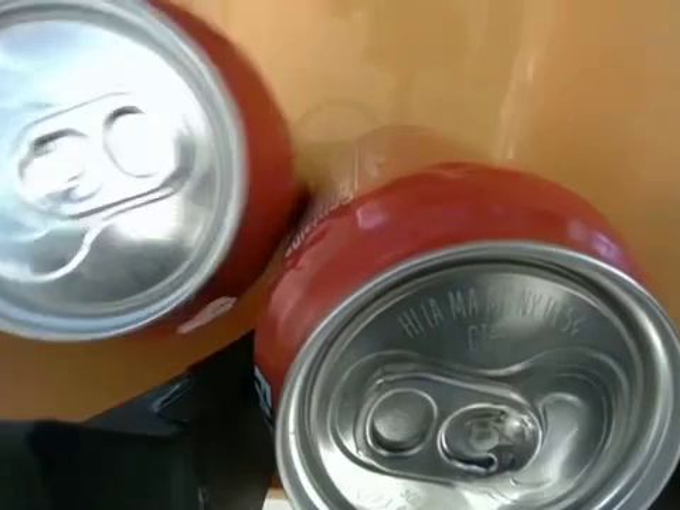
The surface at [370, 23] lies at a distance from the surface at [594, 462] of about 17 centimetres.
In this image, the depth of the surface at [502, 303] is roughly 7 centimetres.
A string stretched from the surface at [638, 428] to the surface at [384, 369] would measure 4 centimetres.
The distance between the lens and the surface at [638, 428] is 7 centimetres.
